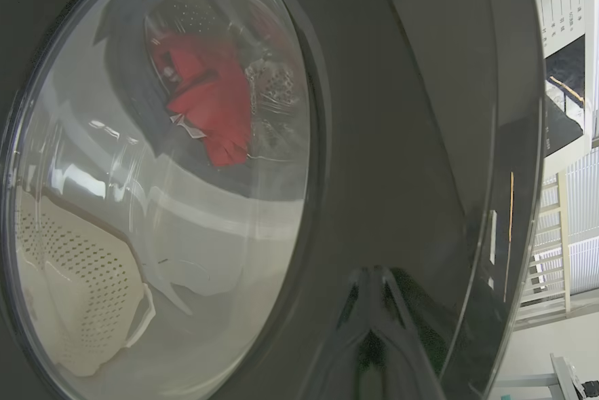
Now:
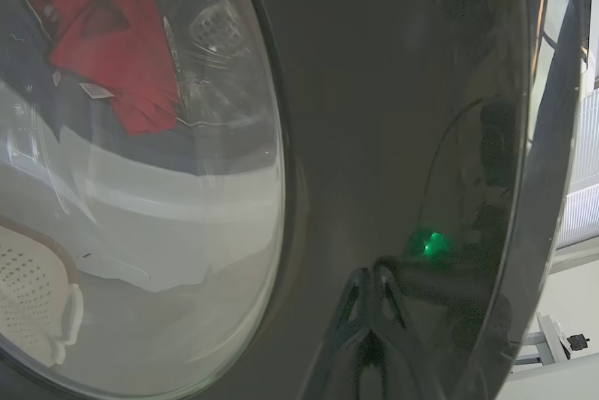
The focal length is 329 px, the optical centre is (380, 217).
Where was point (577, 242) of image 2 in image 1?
[597, 287]
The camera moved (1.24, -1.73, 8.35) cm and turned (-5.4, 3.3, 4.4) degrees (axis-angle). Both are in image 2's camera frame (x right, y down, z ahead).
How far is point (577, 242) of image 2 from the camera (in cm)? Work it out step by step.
In image 1: (597, 287)
Lens distortion: small
With the camera's turn undone = (597, 287) rotated by (5.4, -3.3, -4.4) degrees = (572, 238)
Disparity in x = 572 - 577 = -5 px, too small to triangulate
Estimated depth ≈ 216.7 cm
